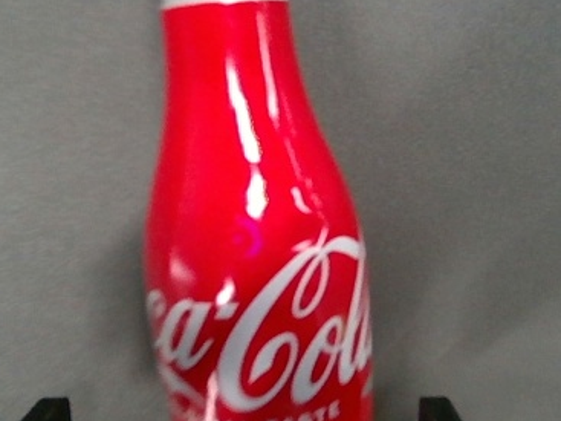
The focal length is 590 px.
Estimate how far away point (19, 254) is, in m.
0.153
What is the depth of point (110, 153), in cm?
15.0
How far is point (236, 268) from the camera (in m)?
0.113
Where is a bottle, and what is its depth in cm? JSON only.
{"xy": [254, 268], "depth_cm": 11.3}
